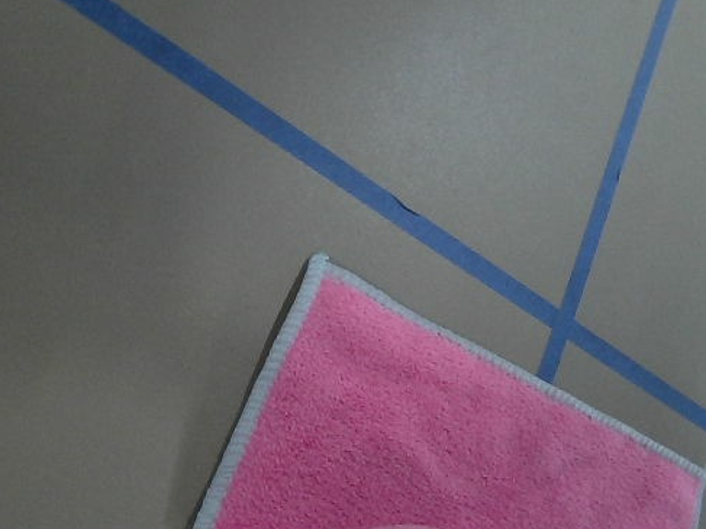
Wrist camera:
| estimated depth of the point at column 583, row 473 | 30.2cm. |
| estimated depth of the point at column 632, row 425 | 32.3cm. |
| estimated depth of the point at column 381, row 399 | 26.1cm. |
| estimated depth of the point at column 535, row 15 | 31.9cm. |
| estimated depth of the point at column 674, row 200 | 35.3cm. |
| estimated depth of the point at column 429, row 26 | 29.1cm. |
